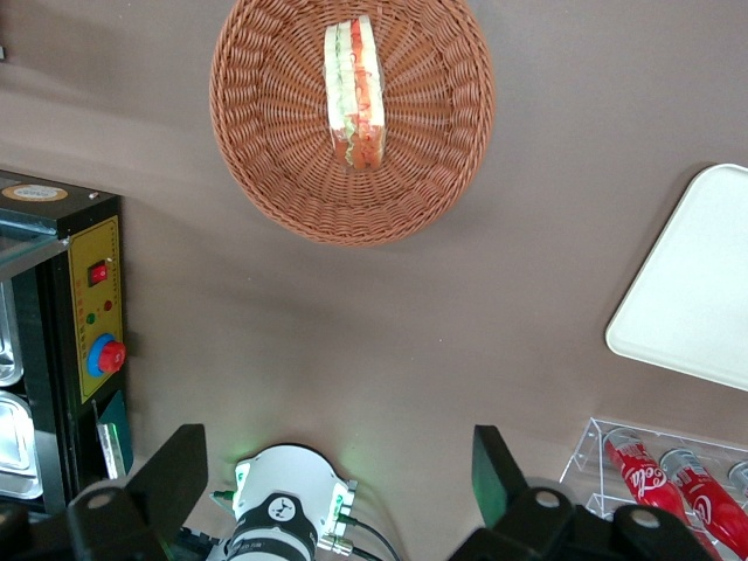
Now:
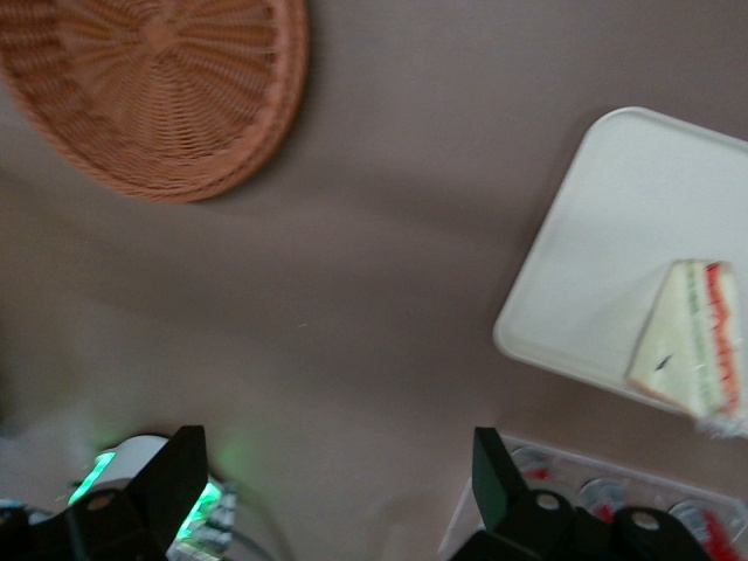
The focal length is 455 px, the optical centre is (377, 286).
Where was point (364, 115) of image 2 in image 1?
[515, 170]
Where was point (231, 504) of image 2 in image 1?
[350, 500]
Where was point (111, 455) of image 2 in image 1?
[248, 465]
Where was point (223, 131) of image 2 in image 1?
[397, 186]
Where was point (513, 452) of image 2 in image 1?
[607, 433]
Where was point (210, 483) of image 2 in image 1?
[338, 483]
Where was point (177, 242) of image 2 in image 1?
[335, 276]
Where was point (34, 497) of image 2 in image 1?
hidden
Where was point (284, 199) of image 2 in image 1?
[438, 237]
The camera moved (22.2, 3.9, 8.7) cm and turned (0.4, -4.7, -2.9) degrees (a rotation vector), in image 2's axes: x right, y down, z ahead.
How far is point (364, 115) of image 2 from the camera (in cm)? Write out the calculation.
Same point in image 1: (515, 170)
Lens distortion: small
Without the rotation = (515, 170) rotated by (-0.4, 4.7, 2.9) degrees = (562, 178)
Disparity in x = 562 − 364 = 198 px
Pixels from centre = 562 − 377 = 185 px
Depth = (focal length × move right − pixels from centre × move ahead) / disparity = (455 × 22.2 − 185 × 8.7) / 198 = (10101 − 1609.5) / 198 = 8491.5 / 198 = 42.9 cm
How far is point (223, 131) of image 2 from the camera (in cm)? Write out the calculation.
Same point in image 1: (397, 186)
Lens distortion: small
Without the rotation = (397, 186) rotated by (-0.4, 4.7, 2.9) degrees = (440, 191)
Disparity in x = 440 − 223 = 217 px
Pixels from centre = 440 − 377 = 63 px
Depth = (focal length × move right − pixels from centre × move ahead) / disparity = (455 × 22.2 − 63 × 8.7) / 217 = (10101 − 548.1) / 217 = 9552.9 / 217 = 44.0 cm
